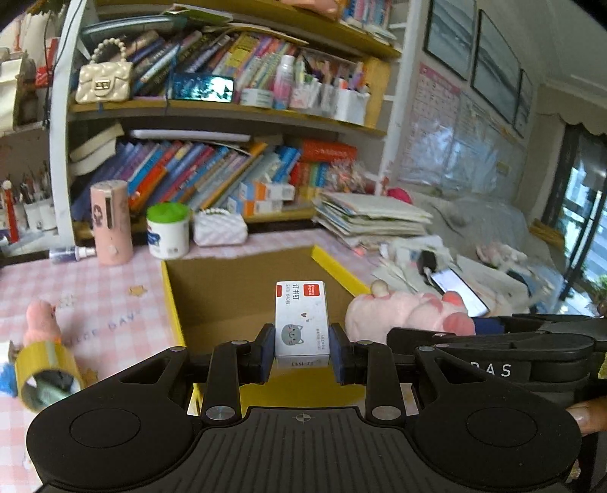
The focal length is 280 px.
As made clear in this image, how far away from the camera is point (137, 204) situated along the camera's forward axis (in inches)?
24.21

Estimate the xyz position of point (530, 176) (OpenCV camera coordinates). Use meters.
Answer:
(2.841, -1.068, 2.622)

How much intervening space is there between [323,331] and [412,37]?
1.044 metres

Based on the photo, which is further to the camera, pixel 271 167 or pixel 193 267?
pixel 271 167

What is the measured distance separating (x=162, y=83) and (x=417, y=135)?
1.314 m

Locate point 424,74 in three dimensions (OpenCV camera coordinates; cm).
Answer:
(64.3, -100.9, 118.4)

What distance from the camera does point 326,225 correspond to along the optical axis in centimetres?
81.1

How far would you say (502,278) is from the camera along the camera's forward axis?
3.852 ft

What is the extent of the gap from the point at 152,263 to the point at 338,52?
32.68 inches

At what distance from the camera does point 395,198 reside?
3.053 feet

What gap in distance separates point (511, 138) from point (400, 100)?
2310 mm

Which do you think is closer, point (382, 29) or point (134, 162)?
point (134, 162)

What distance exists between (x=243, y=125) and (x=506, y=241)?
2455 millimetres

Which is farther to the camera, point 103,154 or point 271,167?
point 271,167

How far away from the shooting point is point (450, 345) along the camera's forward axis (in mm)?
137

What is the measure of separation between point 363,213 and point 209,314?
45.3 centimetres

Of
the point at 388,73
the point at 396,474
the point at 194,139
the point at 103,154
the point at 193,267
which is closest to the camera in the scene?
the point at 396,474

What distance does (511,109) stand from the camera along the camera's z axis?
1.875m

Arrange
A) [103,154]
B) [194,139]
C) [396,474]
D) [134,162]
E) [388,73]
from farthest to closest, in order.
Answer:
[388,73]
[194,139]
[134,162]
[103,154]
[396,474]

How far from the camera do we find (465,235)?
1.543 metres

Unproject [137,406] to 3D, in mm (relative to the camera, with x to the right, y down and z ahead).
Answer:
(-42, 36, 55)

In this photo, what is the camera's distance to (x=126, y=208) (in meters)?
0.488

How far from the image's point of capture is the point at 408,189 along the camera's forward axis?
152.6 cm
